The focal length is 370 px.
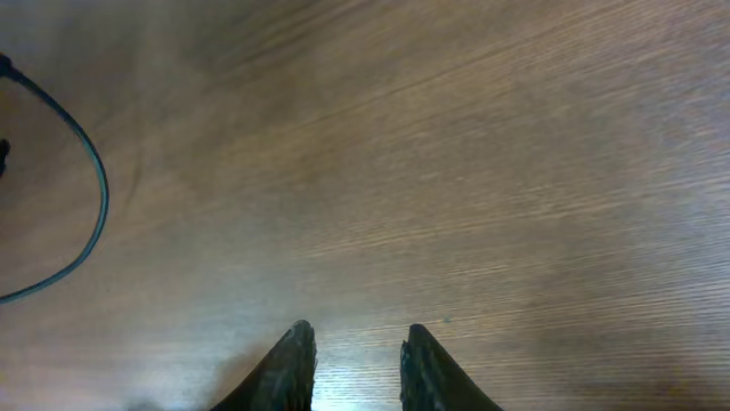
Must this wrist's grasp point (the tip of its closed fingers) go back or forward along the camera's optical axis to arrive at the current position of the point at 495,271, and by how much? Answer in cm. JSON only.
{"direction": "forward", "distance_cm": 14.5}

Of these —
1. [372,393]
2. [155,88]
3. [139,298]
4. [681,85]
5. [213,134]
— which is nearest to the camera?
[681,85]

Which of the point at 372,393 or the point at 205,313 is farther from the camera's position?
the point at 205,313

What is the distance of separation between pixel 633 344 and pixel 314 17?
0.308 meters

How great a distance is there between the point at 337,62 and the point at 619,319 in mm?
252

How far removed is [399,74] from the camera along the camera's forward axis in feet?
0.855

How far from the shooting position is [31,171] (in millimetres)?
508

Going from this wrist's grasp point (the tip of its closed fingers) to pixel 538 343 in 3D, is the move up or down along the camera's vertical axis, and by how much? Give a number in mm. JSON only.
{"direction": "down", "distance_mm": 52}

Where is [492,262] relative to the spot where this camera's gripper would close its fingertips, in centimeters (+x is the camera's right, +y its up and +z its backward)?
(8.5, -0.2, -14.5)

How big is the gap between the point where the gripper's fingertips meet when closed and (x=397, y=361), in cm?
19.7

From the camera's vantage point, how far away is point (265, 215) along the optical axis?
0.322 m

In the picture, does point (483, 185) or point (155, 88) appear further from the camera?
point (155, 88)

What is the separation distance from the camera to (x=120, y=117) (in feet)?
1.342

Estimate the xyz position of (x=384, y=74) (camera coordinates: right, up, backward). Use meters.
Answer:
(0.017, 0.093, -0.266)

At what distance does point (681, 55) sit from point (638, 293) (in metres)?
0.130

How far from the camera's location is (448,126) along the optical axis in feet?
0.812

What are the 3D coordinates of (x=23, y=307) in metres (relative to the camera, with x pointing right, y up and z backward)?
(-0.495, -0.150, -0.537)

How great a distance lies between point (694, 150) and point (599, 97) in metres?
0.053

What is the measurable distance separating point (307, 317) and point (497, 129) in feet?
0.679

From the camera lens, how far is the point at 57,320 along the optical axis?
496mm

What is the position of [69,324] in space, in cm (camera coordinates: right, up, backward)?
(-38.6, -15.8, -48.3)

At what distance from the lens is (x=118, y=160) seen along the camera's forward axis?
41.5cm

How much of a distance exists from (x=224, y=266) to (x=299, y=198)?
110mm

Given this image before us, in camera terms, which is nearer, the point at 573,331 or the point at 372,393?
the point at 573,331

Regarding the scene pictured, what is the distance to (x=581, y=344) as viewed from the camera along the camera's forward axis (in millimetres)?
220

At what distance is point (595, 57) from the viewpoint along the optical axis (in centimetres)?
20.8

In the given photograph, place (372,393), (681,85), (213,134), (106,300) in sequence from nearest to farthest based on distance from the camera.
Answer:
(681,85) → (372,393) → (213,134) → (106,300)
